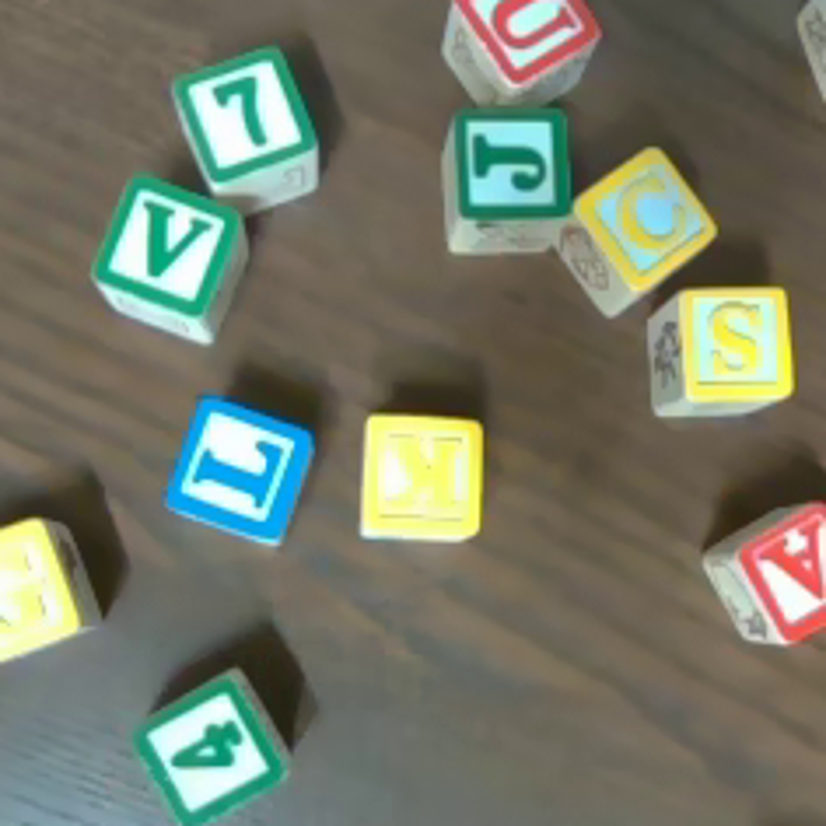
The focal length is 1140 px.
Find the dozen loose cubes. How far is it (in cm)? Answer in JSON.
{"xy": [425, 481], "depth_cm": 29.3}
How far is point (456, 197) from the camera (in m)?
0.301
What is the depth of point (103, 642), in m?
0.312
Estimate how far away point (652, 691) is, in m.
0.328
